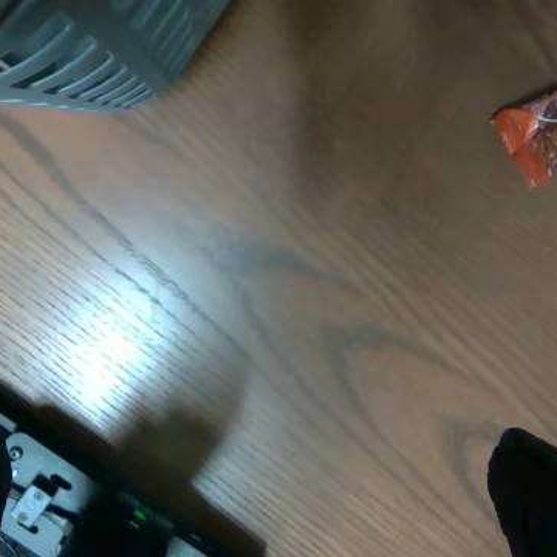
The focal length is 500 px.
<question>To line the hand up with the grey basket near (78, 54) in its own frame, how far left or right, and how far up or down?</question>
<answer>4.8 centimetres left, then 6.7 centimetres up</answer>
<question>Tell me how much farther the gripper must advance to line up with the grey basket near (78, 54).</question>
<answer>about 8.6 centimetres</answer>
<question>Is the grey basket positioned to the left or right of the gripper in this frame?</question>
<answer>left</answer>
